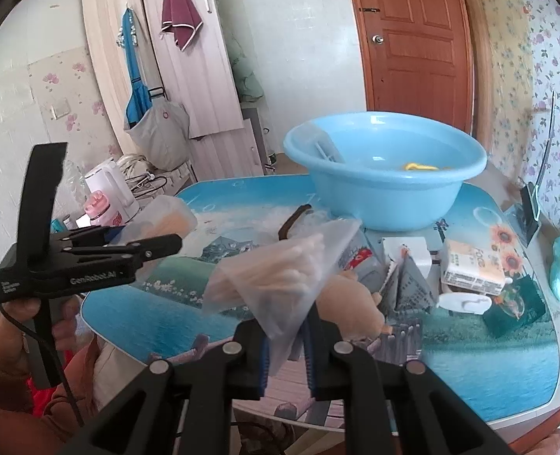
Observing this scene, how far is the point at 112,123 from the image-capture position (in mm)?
957

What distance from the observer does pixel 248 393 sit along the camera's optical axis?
6.1 centimetres

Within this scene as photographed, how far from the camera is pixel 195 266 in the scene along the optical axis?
0.269 m

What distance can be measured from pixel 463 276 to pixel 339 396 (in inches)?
6.32

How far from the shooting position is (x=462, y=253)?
0.536 feet

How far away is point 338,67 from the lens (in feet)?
4.226

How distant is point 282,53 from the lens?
1272mm

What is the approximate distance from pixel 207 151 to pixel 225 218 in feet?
2.839

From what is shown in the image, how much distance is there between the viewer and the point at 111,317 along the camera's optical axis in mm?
224

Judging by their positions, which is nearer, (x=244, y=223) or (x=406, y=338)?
(x=406, y=338)

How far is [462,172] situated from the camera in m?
0.155

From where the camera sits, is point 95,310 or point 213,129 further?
point 213,129

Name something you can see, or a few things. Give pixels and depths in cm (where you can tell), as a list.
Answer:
- white plug (407, 249): 17.6 cm
- light blue basin (388, 179): 16.9 cm
- tissue pack (477, 269): 14.6 cm
- dark sunflower box (516, 304)

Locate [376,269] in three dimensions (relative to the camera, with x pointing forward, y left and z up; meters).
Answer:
(0.174, -0.075, -0.032)

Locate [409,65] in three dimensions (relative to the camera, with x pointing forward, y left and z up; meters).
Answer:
(1.165, -0.858, 1.118)

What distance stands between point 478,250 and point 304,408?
0.659ft

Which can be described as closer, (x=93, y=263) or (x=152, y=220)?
(x=93, y=263)

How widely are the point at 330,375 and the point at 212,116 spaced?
1.056 metres
